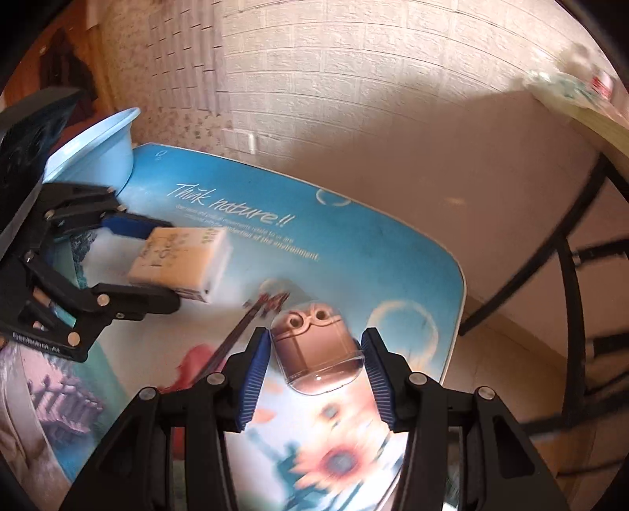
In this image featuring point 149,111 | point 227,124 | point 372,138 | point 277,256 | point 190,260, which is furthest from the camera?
point 149,111

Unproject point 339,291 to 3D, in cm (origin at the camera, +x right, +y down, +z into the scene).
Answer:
(1.6, 1.4, 15.9)

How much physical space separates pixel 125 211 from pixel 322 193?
178 millimetres

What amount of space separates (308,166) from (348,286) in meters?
0.670

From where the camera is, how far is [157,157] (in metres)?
0.290

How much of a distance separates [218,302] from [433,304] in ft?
0.486

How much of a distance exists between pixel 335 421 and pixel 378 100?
61.5cm

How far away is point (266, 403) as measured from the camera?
0.372ft

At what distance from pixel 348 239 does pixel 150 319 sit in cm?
16.1

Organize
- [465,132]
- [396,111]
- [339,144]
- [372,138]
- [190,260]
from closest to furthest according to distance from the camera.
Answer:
1. [190,260]
2. [465,132]
3. [396,111]
4. [372,138]
5. [339,144]

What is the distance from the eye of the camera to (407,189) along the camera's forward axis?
1.951ft

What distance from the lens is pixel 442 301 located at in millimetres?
158

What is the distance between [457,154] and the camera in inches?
17.43

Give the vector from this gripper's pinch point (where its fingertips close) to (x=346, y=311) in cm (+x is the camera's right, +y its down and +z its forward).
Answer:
(1.8, -1.0, 2.1)

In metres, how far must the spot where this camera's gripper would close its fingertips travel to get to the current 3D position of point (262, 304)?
0.043

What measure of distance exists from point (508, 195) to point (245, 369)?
0.634 metres

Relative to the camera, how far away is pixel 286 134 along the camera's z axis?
2.226 feet

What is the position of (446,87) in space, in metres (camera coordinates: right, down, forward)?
(0.279, -0.391, 0.344)

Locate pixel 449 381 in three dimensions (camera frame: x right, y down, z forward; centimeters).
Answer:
(42.8, 35.6, 62.1)

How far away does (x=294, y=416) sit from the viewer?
0.360ft

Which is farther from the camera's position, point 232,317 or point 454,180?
point 454,180

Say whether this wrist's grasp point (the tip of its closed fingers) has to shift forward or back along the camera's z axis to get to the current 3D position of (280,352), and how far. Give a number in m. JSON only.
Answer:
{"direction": "back", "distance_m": 0.025}

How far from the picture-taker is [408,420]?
2.42 inches

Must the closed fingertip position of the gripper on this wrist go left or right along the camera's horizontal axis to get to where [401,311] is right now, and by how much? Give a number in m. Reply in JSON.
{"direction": "right", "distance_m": 0.056}

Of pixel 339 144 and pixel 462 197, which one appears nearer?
pixel 462 197

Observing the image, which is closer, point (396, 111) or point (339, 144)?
point (396, 111)

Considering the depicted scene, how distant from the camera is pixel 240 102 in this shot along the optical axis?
2.181 feet
